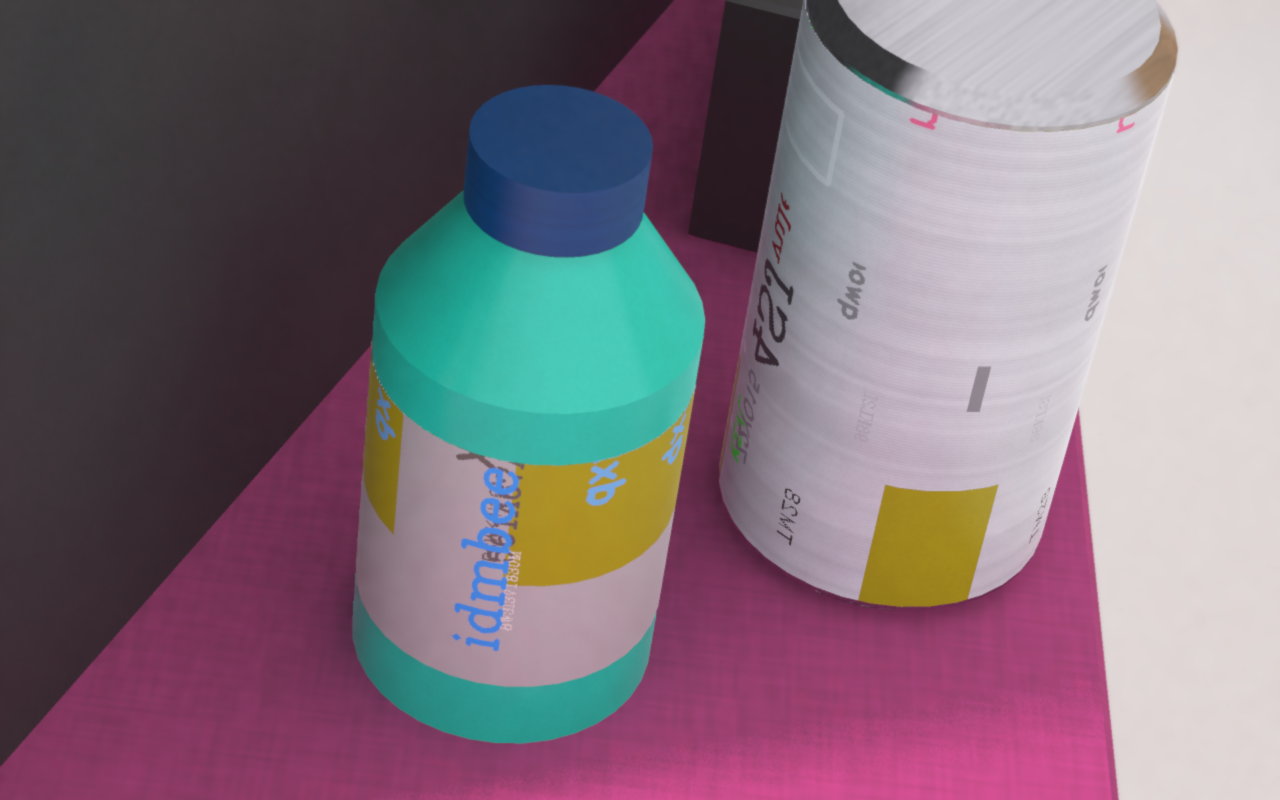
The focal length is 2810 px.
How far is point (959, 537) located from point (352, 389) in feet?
0.432

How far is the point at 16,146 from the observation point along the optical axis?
41.8cm

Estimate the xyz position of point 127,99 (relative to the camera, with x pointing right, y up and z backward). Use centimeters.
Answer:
(-8.1, 4.8, -44.6)

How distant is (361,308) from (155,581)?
80 mm

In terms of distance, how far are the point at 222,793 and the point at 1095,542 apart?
1.422m

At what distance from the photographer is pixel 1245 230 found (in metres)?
2.157

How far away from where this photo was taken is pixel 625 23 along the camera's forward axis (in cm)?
67.5

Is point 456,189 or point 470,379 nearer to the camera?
point 470,379

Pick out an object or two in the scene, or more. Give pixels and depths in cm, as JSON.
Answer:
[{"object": "bottle", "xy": [525, 430], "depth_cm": 46.1}]

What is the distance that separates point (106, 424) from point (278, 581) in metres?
0.064

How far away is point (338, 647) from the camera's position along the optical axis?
1.715ft

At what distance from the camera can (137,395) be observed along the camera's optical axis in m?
0.489

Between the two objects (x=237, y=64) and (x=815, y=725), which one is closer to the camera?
(x=237, y=64)

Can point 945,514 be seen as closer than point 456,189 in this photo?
Yes

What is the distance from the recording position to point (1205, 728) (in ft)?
5.725

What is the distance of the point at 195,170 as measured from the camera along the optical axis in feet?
1.571

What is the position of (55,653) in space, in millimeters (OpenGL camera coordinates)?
(-103, -45, -496)

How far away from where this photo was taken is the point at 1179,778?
5.610ft
